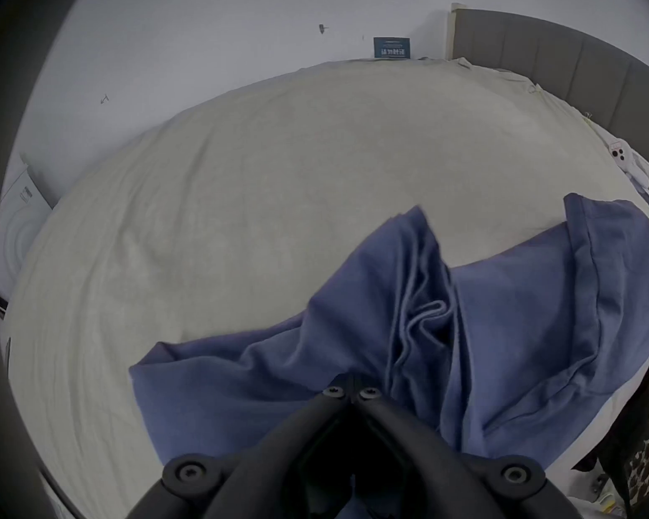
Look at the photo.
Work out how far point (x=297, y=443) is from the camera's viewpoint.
Approx. 0.06 metres.
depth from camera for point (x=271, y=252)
Approx. 0.18 metres.
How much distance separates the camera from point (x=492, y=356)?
Approx. 0.10 metres.
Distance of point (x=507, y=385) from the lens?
Approx. 0.09 metres.
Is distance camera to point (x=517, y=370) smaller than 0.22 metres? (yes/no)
Yes.
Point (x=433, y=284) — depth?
Approx. 0.13 metres.
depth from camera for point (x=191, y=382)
Approx. 0.12 metres.
